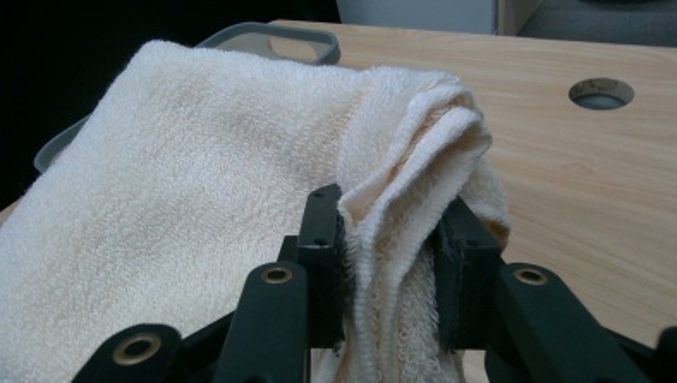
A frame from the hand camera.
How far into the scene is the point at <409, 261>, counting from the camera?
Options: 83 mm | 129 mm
83 mm
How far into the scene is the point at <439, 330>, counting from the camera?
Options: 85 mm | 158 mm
85 mm
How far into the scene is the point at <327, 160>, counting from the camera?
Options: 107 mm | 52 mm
107 mm
